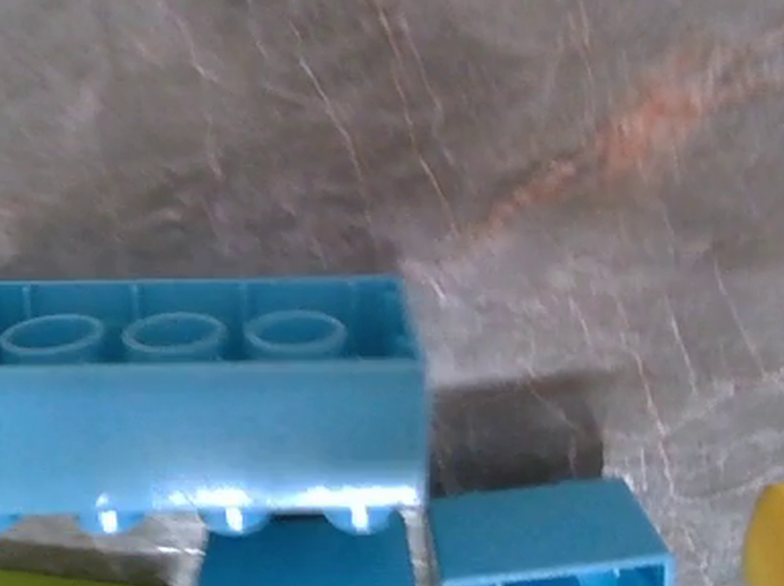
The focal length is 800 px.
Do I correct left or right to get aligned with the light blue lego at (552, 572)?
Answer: right
